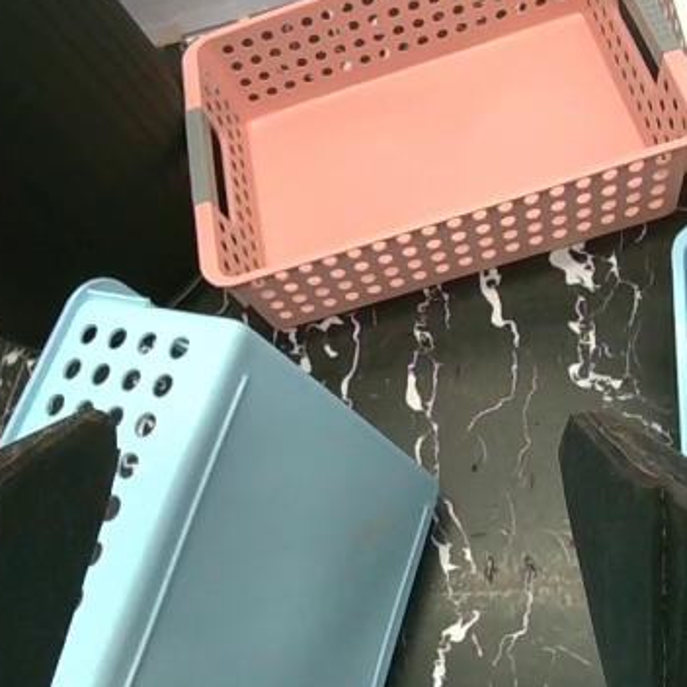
| jaw tips to the pink basket at pixel (451, 116) forward along the approach axis | 39.0 cm. |
| sideways move to the pink basket at pixel (451, 116) | 6.8 cm to the right. |
| the light blue basket at pixel (223, 668) sideways distance from gripper | 4.7 cm to the left. |
| the light blue basket at pixel (223, 668) distance from lens | 27.0 cm. |
